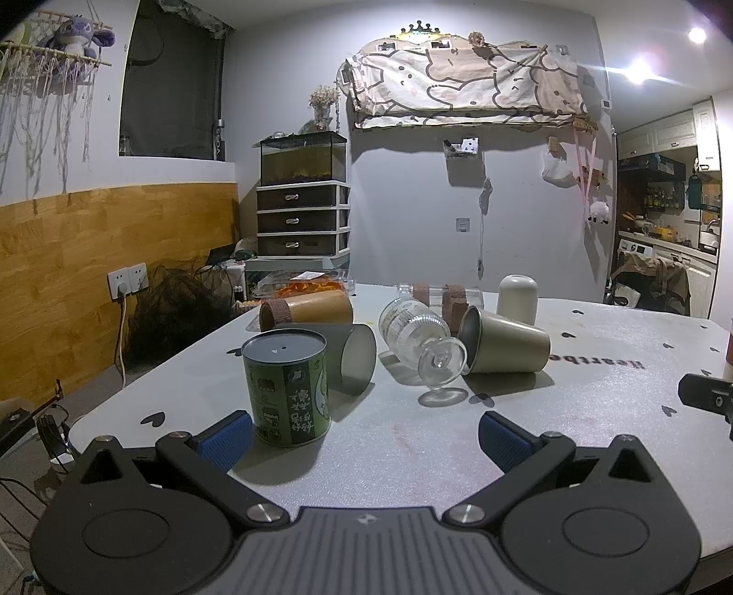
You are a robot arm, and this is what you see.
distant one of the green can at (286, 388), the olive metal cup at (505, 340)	The olive metal cup.
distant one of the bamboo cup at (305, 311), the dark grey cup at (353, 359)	The bamboo cup.
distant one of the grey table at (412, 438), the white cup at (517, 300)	The white cup.
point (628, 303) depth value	111.5 cm.
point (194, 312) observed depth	93.8 cm.
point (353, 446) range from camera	28.5 cm.
